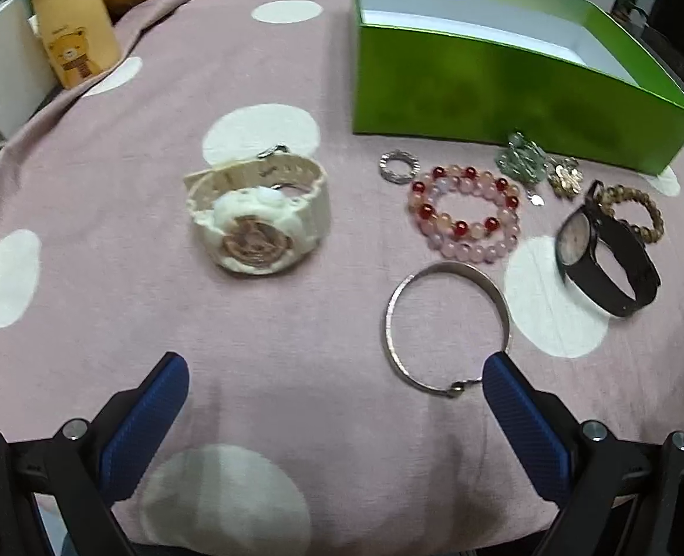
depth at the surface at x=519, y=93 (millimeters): 168
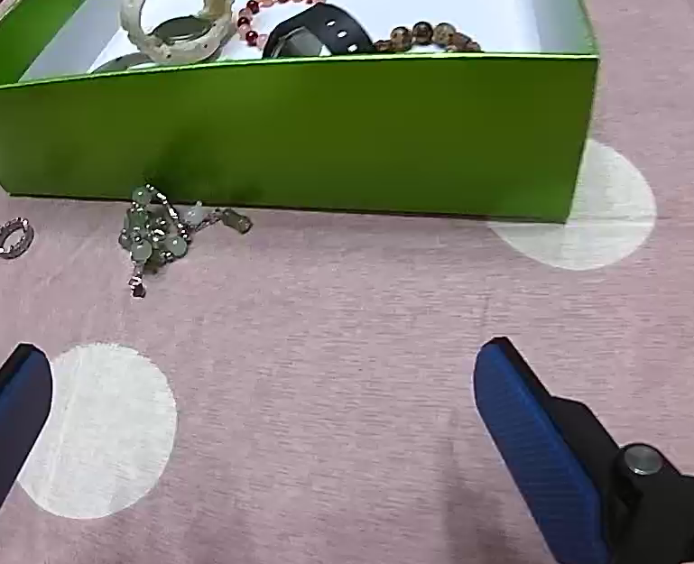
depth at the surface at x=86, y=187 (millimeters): 235
